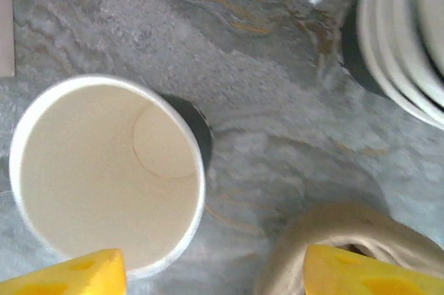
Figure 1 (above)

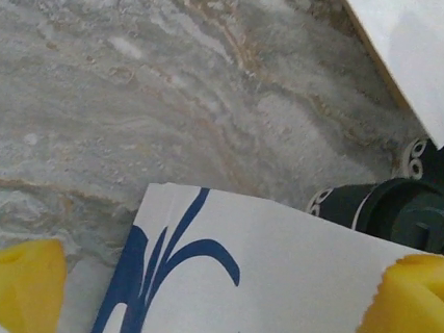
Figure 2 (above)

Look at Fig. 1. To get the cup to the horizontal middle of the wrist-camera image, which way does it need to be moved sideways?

right

